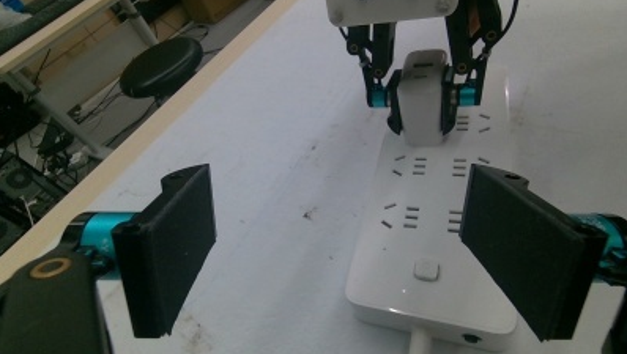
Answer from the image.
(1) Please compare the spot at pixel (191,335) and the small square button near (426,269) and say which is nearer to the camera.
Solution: The small square button near (426,269)
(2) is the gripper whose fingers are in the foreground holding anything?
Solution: No, its two dark fingers are open with nothing gripped between them.
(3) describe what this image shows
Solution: A robot gripper at the far end of a white table holds a white plug-in device at a white power strip, while another gripper's dark fingers are open in the foreground and a black stool sits on the floor at the left.
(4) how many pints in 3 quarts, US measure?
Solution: 6 pints
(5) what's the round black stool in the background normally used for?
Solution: It's normally used for sitting on.
